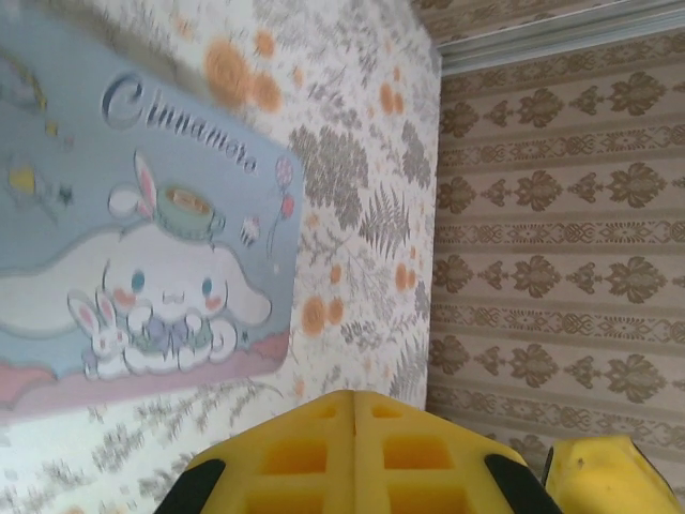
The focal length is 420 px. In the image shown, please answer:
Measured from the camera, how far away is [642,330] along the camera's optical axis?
592mm

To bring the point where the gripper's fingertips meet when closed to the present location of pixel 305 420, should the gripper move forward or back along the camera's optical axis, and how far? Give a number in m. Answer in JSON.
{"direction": "back", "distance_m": 0.017}

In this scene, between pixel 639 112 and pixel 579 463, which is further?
pixel 639 112

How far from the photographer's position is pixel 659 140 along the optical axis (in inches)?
23.89

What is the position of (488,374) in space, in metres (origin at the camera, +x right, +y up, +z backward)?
(0.235, -0.193, -0.687)

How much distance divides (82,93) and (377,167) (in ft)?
1.31

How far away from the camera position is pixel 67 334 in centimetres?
14.0

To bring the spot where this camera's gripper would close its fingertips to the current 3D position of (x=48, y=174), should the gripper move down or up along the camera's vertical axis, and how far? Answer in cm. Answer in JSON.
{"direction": "up", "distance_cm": 6.2}

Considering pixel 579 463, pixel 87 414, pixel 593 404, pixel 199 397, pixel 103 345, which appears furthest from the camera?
pixel 593 404

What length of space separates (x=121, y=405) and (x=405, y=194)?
1.493ft

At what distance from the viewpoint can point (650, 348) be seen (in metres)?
0.58

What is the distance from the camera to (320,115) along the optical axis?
0.41m

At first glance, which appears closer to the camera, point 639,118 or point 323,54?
point 323,54

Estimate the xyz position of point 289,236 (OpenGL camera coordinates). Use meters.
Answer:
(-0.033, 0.013, -0.244)

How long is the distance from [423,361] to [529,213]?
299 millimetres

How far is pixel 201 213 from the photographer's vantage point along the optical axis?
0.19 meters

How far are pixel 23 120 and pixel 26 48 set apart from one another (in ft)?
0.07

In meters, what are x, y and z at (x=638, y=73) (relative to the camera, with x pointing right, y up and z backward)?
(0.446, 0.281, -0.630)

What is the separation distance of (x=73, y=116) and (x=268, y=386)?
258 millimetres

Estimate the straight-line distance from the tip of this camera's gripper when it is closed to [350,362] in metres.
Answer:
0.38

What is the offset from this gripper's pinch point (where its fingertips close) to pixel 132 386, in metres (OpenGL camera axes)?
(-0.085, -0.016, -0.067)

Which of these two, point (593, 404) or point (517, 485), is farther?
point (593, 404)

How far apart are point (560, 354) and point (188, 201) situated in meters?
0.63

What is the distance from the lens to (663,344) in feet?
1.90

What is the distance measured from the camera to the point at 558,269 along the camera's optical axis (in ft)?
2.15

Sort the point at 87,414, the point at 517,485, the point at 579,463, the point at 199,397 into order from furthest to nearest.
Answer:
the point at 199,397
the point at 87,414
the point at 579,463
the point at 517,485

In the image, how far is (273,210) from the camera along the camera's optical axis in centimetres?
23.1
